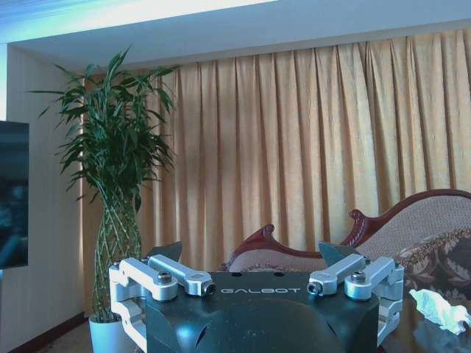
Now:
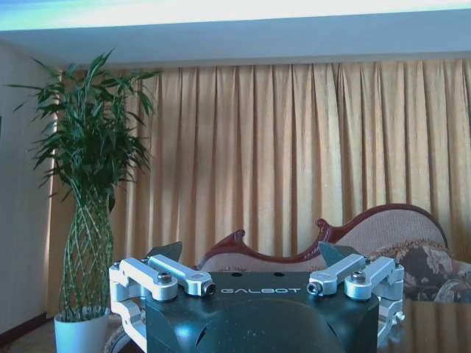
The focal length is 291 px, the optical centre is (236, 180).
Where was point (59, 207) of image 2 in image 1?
[90, 209]
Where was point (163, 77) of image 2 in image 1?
[182, 73]
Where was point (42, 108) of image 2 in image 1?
[66, 112]
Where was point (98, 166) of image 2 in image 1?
[122, 166]
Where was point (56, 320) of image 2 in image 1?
[90, 320]
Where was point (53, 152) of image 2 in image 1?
[79, 156]
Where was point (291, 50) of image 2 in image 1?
[313, 32]
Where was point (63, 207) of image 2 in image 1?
[93, 208]
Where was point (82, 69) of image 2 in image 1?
[102, 71]
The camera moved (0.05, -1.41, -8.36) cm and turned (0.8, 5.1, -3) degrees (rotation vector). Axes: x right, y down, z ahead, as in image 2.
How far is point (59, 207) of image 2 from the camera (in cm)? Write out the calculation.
Match in image 1: (90, 209)
Lens distortion: small
Corrected for the turn = (90, 209) rotated by (-0.8, -5.1, 3) degrees = (54, 206)
Disparity in x = 54 - 59 = -5 px, too small to triangulate
Depth by eye ≈ 266.2 cm
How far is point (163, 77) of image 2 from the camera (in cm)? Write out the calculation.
Match in image 1: (182, 73)
Lens distortion: small
Corrected for the turn = (182, 73) rotated by (-0.8, -5.1, 3) degrees = (161, 72)
Disparity in y = 72 - 77 = -5 px, too small to triangulate
Depth by eye ≈ 270.0 cm
